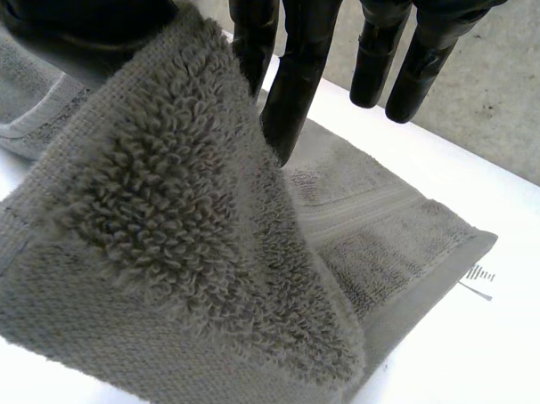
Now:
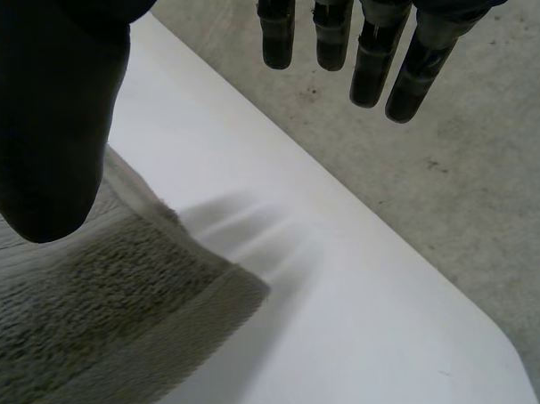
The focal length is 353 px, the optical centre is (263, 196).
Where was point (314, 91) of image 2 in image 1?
[490, 107]
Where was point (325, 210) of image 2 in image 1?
[539, 214]
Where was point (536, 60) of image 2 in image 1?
out of view
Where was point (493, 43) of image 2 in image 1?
out of view
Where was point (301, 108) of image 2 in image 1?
[479, 124]
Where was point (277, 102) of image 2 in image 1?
[452, 124]
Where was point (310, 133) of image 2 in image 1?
[492, 145]
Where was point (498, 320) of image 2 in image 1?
out of view
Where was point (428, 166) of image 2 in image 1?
out of view
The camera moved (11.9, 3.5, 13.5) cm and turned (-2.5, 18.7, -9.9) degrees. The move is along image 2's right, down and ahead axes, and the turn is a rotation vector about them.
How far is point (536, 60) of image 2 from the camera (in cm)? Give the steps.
Same point in image 1: out of view, so can't triangulate
Depth ≈ 41.9 cm
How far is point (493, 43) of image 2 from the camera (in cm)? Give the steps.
Same point in image 1: out of view, so can't triangulate
Depth ≈ 43.3 cm
